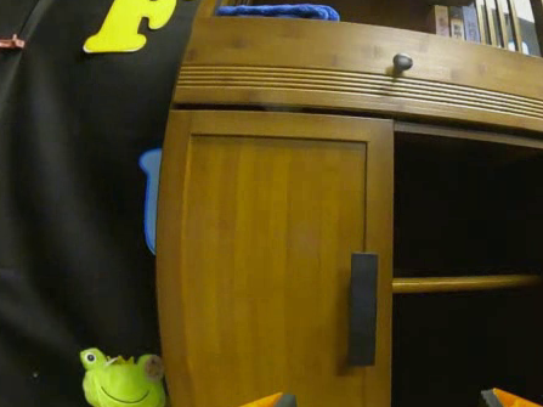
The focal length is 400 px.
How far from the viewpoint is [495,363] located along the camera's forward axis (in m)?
0.62

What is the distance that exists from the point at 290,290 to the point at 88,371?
38.3cm

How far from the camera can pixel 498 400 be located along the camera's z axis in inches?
4.48

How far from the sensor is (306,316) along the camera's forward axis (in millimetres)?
442

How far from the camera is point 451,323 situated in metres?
0.75

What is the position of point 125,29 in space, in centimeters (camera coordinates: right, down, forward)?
(-45.2, -54.3, 95.7)

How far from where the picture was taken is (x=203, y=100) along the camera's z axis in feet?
1.53

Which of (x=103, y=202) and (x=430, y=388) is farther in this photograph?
(x=103, y=202)

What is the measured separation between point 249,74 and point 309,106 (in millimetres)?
92

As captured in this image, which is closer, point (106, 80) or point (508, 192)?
point (508, 192)

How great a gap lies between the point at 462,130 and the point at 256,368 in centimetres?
43.3

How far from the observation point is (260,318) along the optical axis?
0.44 metres

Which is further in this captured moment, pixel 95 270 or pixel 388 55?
pixel 95 270

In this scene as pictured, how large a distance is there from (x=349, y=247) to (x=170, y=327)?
24.3cm

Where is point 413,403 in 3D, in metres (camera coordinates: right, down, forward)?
(0.236, 0.424, 0.593)

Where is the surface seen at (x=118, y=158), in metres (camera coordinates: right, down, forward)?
(-0.392, -0.125, 0.923)

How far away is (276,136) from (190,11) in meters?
0.80

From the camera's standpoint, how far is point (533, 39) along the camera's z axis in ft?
3.02

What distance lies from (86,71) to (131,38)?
0.16m

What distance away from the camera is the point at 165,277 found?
1.453 feet

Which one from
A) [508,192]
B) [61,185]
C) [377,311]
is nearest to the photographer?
[377,311]

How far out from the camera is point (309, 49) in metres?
0.47

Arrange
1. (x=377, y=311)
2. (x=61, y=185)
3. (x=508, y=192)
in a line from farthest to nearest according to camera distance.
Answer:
(x=61, y=185), (x=508, y=192), (x=377, y=311)
